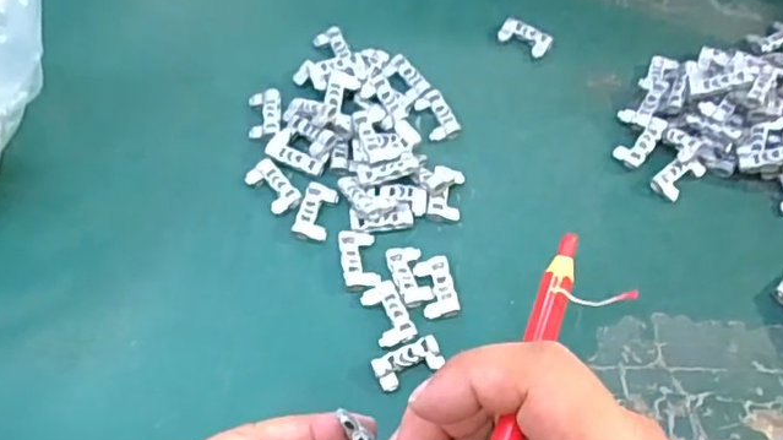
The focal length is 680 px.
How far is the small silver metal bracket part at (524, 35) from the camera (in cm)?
39.7
